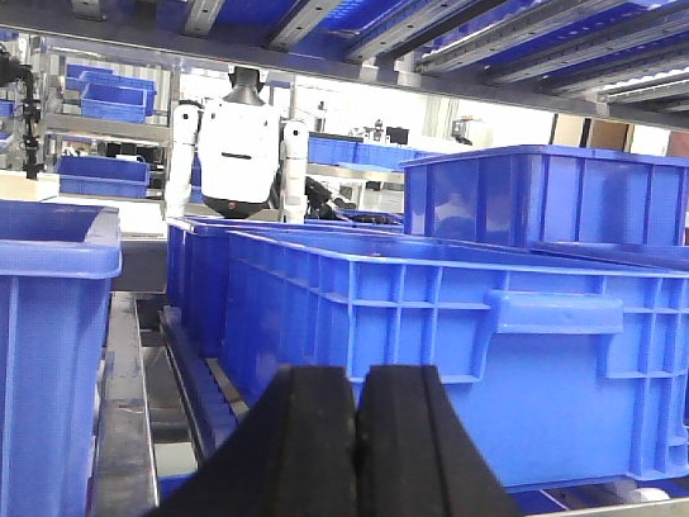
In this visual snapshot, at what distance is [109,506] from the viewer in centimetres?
36.1

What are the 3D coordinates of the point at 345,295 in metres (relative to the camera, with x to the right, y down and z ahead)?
(0.000, 0.024, 0.399)

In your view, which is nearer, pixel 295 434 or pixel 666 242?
pixel 295 434

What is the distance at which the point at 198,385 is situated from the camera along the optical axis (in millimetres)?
631

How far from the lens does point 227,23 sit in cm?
110.3

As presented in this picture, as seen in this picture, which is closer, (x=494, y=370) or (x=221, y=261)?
(x=494, y=370)

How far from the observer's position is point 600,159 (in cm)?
91.7

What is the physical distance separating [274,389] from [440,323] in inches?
12.62

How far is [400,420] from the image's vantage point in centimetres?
9.5

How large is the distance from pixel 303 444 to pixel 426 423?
19mm

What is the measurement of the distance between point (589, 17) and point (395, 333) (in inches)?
32.43

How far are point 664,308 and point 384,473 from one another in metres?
0.460

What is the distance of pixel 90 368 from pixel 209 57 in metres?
0.835

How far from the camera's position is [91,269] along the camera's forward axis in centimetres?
29.4

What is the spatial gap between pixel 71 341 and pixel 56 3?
92.1cm

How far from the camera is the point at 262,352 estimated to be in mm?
551

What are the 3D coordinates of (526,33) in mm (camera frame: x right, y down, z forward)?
(300, -371, 1001)

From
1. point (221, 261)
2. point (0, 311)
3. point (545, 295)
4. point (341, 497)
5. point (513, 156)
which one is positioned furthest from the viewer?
point (513, 156)

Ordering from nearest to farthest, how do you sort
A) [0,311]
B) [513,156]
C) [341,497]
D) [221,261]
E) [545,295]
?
1. [341,497]
2. [0,311]
3. [545,295]
4. [221,261]
5. [513,156]

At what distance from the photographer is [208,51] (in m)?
1.076

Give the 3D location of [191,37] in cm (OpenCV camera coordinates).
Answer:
(-27.4, -39.8, 109.1)

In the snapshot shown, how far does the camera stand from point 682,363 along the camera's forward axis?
1.626 ft

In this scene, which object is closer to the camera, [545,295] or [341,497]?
[341,497]
